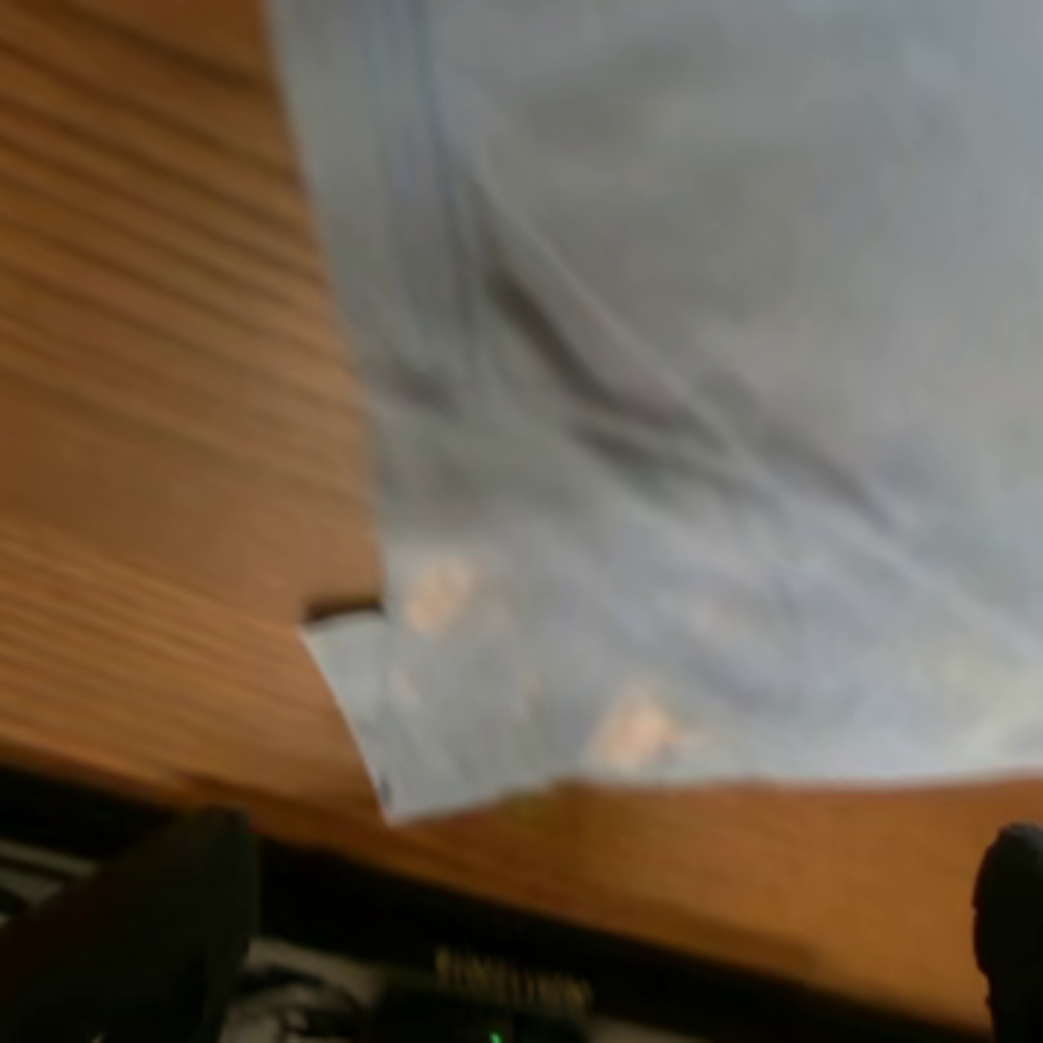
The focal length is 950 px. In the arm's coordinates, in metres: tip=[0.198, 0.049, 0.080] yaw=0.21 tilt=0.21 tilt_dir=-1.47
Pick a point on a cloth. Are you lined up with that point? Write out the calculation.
Cloth: at (951, 337)
Where the gripper would land: (632, 393)
Error right in the picture ≈ 0.054 m
Error up in the picture ≈ 0.013 m
Picture right, in the arm's axes = (cos(yaw), sin(yaw)) = (cos(0.21), sin(0.21)) = (0.978, 0.208)
Picture up, in the arm's axes = (-sin(yaw), cos(yaw)) = (-0.208, 0.978)
Move = error right * picture right + error up * picture up = 0.054 * (0.978, 0.208) + 0.013 * (-0.208, 0.978) = (0.050, 0.024) m
Target = tip + move = (0.198, 0.049) + (0.050, 0.024) = (0.248, 0.073) m
Length of the move = sqrt(0.050^2 + 0.024^2) = 0.055 m
Lined up (within 0.02 m)? 0.055 >= 0.02, so no
